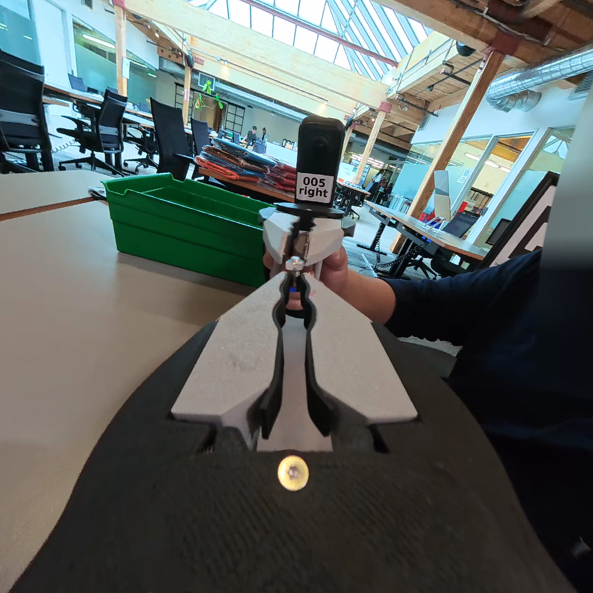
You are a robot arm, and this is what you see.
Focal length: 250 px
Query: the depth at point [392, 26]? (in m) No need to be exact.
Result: 4.66
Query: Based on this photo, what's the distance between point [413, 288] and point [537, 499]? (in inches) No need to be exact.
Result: 12
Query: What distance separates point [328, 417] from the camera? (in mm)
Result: 71
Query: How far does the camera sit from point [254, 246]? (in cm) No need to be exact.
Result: 38
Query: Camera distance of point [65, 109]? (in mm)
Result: 3762
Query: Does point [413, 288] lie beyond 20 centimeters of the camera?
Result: Yes
